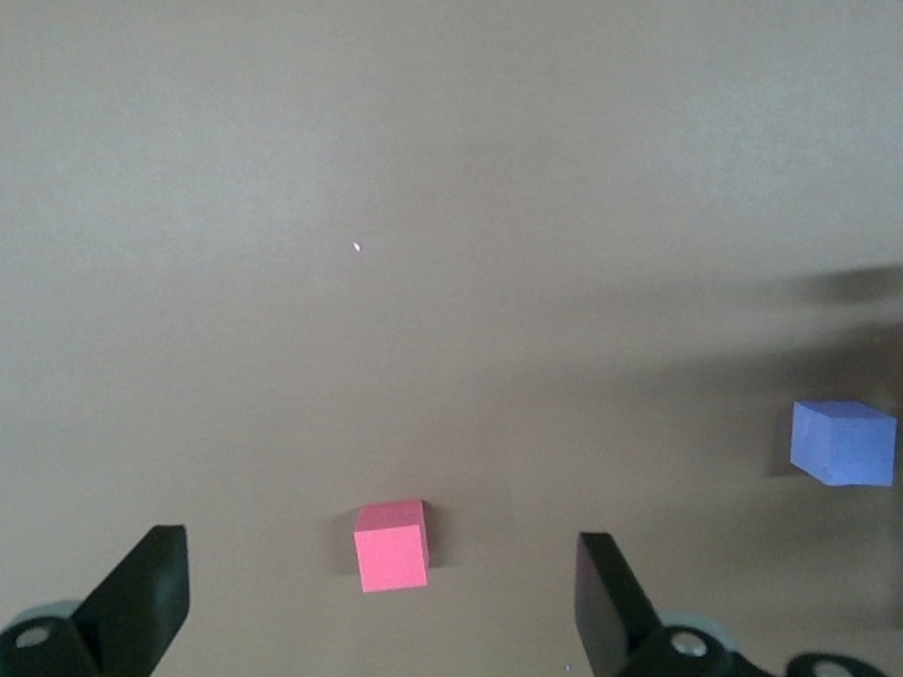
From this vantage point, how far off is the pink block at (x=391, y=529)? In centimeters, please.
59.9 cm
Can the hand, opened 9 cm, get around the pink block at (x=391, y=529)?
Yes
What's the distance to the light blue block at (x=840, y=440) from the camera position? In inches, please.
22.8 in
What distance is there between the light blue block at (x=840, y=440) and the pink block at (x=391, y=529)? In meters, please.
0.408 m
